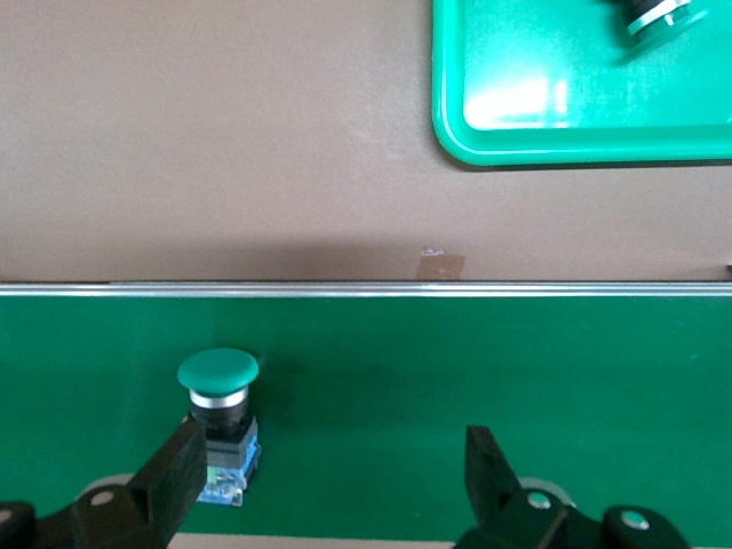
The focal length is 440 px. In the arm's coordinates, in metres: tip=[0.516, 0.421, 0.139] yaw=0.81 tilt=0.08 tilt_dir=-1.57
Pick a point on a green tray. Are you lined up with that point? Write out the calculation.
Green tray: pixel (542, 82)
Spot straight below the gripper: (355, 364)
Error right in the picture ≈ 0.113 m
Error up in the picture ≈ 0.156 m
Picture right, in the arm's axes = (cos(yaw), sin(yaw)) = (cos(0.81), sin(0.81)) = (0.689, 0.724)
Picture up, in the arm's axes = (-sin(yaw), cos(yaw)) = (-0.724, 0.689)
Move = error right · picture right + error up · picture up = 0.113 · (0.689, 0.724) + 0.156 · (-0.724, 0.689) = (-0.035, 0.189) m
Target = tip + move = (0.516, 0.421) + (-0.035, 0.189) = (0.481, 0.610) m
Length of the move = √((-0.035)² + 0.189²) = 0.192 m
Lined up (within 0.02 m)? 0.192 ≥ 0.02, so no
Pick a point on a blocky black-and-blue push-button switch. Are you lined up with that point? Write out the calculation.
Blocky black-and-blue push-button switch: pixel (217, 376)
Spot straight below the gripper: (355, 364)
Error right in the picture ≈ -0.066 m
Error up in the picture ≈ 0.002 m
Picture right, in the arm's axes = (cos(yaw), sin(yaw)) = (cos(0.81), sin(0.81)) = (0.689, 0.724)
Picture up, in the arm's axes = (-sin(yaw), cos(yaw)) = (-0.724, 0.689)
Move = error right · picture right + error up · picture up = -0.066 · (0.689, 0.724) + 0.002 · (-0.724, 0.689) = (-0.047, -0.046) m
Target = tip + move = (0.516, 0.421) + (-0.047, -0.046) = (0.469, 0.375) m
Length of the move = √((-0.047)² + (-0.046)²) = 0.066 m
Lined up (within 0.02 m)? 0.066 ≥ 0.02, so no
